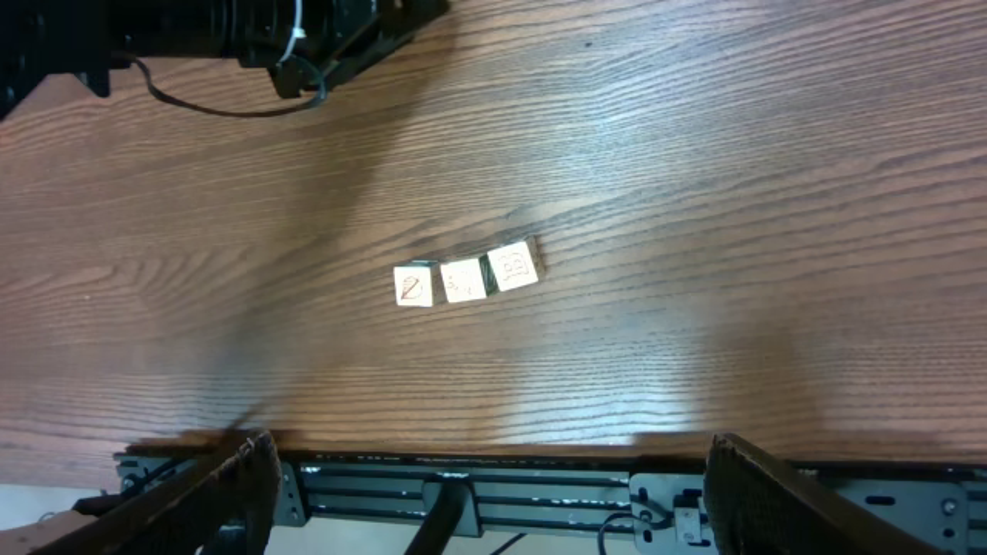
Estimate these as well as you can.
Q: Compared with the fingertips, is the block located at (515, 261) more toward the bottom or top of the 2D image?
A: Top.
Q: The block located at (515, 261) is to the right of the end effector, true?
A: yes
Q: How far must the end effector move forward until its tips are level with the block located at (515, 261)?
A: About 25.4 cm.
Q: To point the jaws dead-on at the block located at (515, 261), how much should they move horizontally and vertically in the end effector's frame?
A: Right: 1.7 cm and down: 6.6 cm.
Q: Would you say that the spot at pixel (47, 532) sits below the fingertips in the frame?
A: Yes.
